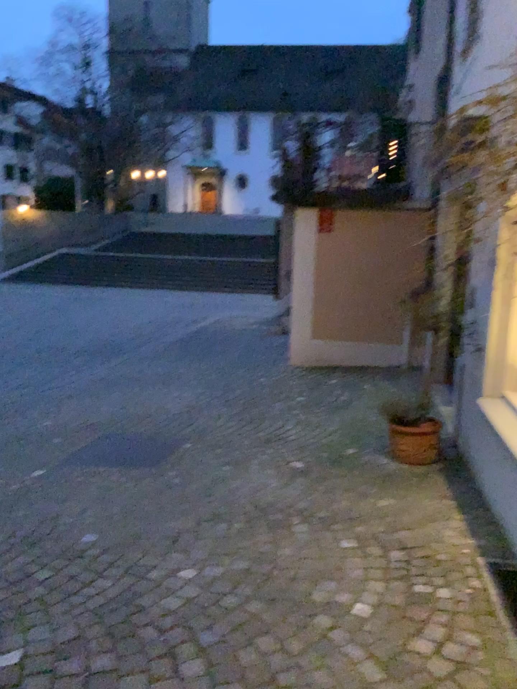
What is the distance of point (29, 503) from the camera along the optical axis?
3600 mm

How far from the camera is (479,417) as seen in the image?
3.38 meters

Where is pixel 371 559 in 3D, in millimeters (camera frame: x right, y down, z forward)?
(544, 1062, 2723)

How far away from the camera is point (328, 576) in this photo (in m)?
2.58

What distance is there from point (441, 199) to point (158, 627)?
264 cm

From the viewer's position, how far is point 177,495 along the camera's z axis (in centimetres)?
365

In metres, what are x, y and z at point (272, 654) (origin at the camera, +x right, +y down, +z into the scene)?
(0.05, 1.15, 2.07)

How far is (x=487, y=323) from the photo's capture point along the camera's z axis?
3455mm

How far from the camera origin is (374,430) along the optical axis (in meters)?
4.79

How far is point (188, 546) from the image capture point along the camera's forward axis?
9.64 feet

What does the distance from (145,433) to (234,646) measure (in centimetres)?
294

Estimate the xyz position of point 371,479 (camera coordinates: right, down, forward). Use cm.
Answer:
(76, 95, 382)

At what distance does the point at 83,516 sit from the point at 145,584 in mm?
941

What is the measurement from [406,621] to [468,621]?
238 millimetres

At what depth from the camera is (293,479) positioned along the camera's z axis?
3844 mm

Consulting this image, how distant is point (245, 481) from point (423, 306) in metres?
1.73

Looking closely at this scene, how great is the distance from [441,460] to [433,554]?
146 centimetres

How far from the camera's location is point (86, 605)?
2416 millimetres
